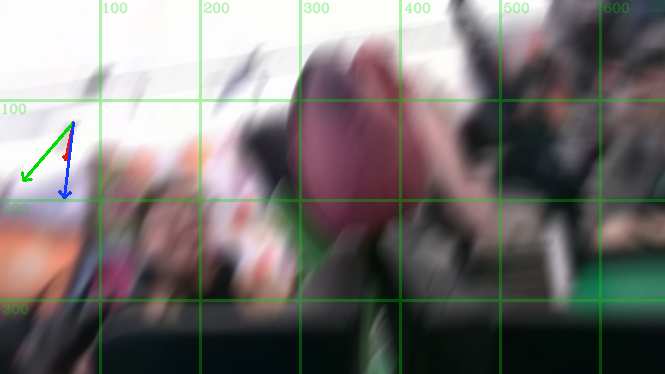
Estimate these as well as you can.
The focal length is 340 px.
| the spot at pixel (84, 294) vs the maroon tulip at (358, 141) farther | The spot at pixel (84, 294). |
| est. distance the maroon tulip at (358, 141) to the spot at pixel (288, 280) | 2.11 meters. |
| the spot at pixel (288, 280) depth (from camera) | 2.09 meters. |
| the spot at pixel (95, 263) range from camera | 1.42 meters. |
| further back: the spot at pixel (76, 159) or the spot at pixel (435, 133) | The spot at pixel (435, 133). |
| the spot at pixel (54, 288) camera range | 1.30 meters. |
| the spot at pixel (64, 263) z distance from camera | 1.35 meters. |
